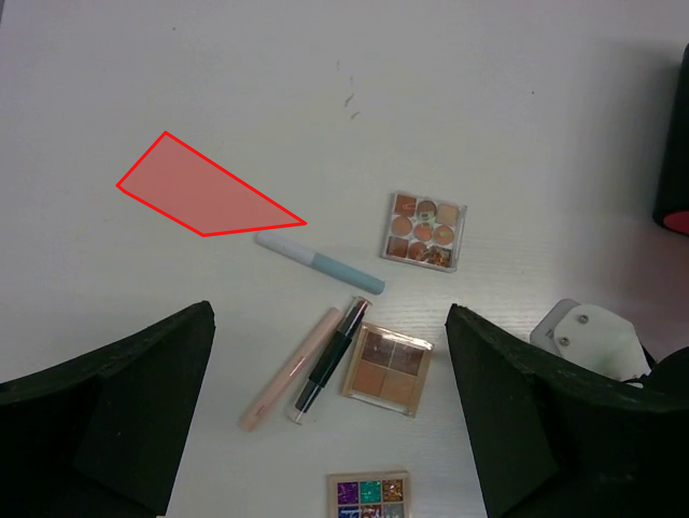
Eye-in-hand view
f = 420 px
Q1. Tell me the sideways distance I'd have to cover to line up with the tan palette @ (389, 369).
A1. In the left-right direction, the tan palette @ (389, 369) is displaced from the claw by 1.7 inches right.

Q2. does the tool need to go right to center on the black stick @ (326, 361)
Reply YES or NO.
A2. NO

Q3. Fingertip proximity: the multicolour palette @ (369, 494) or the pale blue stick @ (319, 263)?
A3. Relative to the fingertips, the closer of the multicolour palette @ (369, 494) and the pale blue stick @ (319, 263) is the pale blue stick.

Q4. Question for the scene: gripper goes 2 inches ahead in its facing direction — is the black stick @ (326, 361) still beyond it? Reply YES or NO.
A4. YES

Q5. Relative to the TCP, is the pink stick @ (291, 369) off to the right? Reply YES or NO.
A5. NO

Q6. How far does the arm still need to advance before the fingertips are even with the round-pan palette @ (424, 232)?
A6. Ignoring sideways offset, the round-pan palette @ (424, 232) is ahead of the fingertips along the tool axis by 7.6 inches.

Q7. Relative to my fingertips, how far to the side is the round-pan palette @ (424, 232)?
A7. Relative to the jaws, the side-to-side position of the round-pan palette @ (424, 232) is 3.2 inches right.

